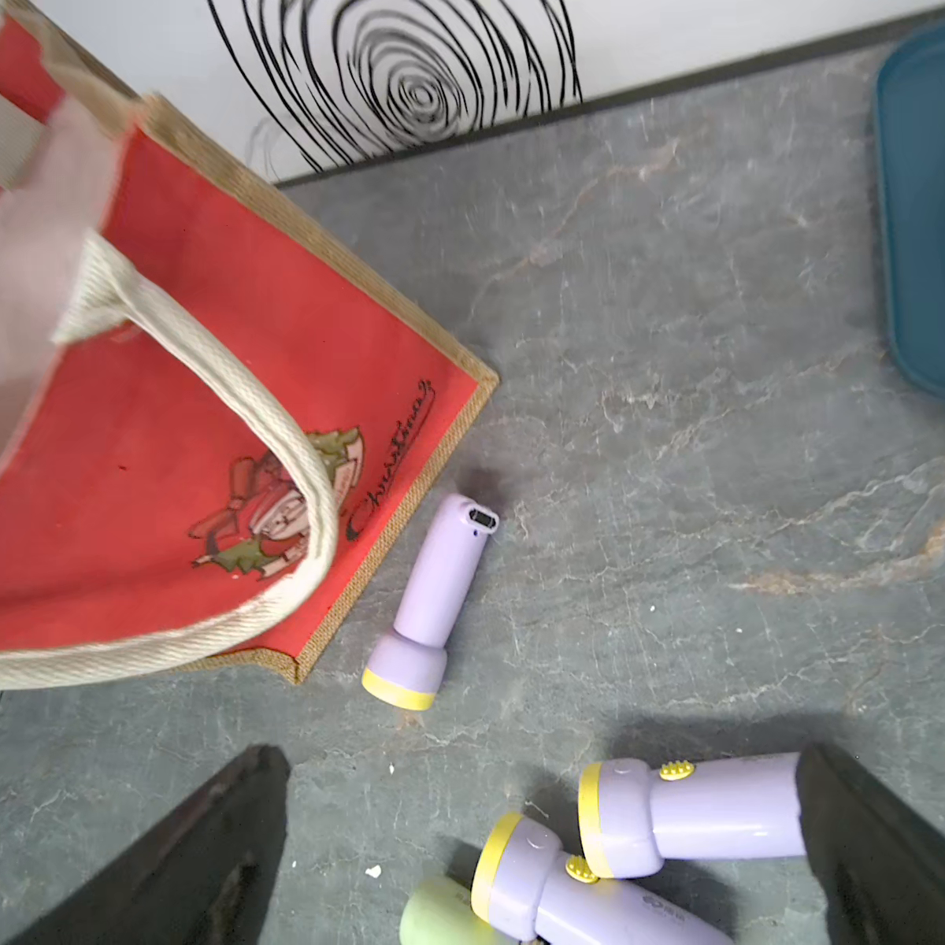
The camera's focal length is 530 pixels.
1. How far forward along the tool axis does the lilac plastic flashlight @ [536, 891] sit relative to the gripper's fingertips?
7.9 cm
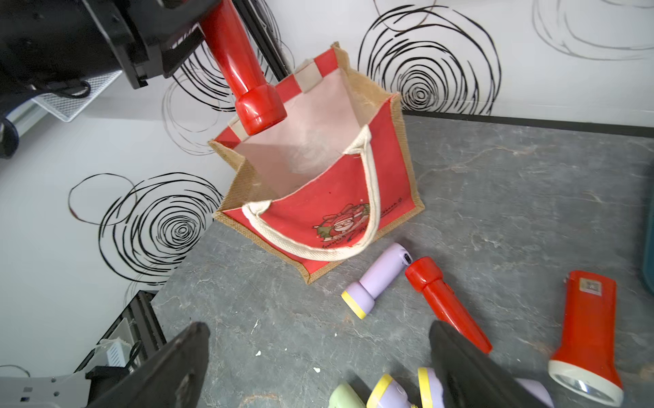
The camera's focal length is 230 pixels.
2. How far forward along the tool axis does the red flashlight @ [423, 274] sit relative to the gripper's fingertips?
18.2 cm
